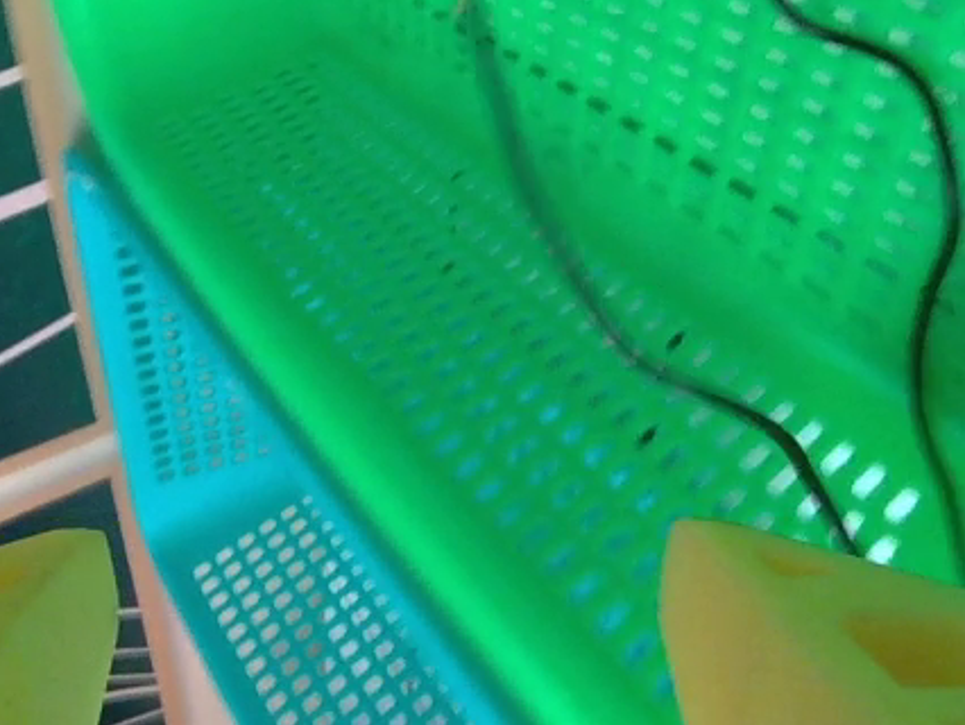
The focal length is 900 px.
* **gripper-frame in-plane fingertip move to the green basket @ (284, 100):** 3.2 centimeters to the left, then 2.4 centimeters down
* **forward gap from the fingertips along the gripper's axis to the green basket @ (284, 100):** 23.5 centimeters
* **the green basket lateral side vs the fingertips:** left
